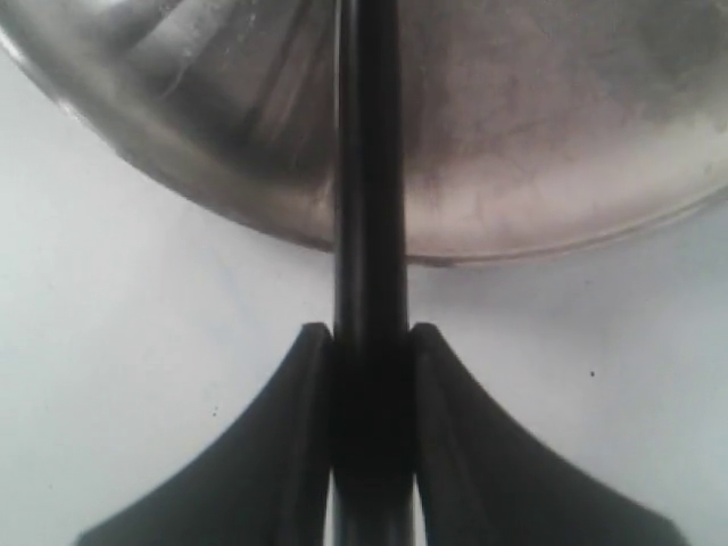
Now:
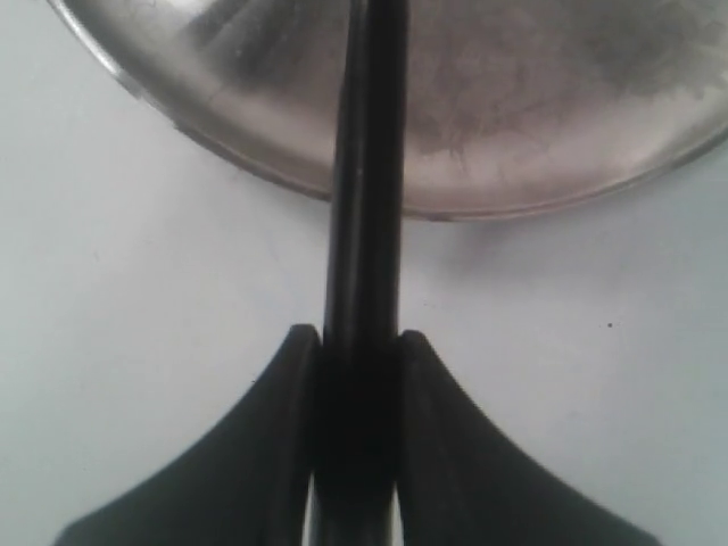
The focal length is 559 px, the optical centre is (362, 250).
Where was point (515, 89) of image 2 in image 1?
[504, 105]
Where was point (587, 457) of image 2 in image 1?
hidden
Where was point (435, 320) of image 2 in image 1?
hidden
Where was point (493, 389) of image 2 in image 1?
hidden
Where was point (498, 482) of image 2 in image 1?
on the gripper
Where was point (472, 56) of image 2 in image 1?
[455, 62]
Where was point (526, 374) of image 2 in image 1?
hidden
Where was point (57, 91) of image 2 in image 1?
out of view
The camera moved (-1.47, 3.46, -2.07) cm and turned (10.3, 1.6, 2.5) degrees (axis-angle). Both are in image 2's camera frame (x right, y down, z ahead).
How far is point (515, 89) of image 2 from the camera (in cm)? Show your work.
In image 1: (504, 105)
Lens distortion: small
With the camera's turn undone = (504, 105) rotated by (-10.3, -1.6, -2.5) degrees = (479, 204)
Disparity in y = 204 − 89 = 115 px
Pixels from centre = 204 − 250 = -46 px
Depth = (focal length × move down − pixels from centre × move ahead) / disparity = (559 × 3.46 − (-46) × (-2.07)) / 115 = (1934.14 − 95.22) / 115 = 1838.92 / 115 = 16.0 cm
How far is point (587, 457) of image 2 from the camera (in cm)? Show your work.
In image 1: hidden, so can't triangulate
Depth by eye ≈ 16.8 cm
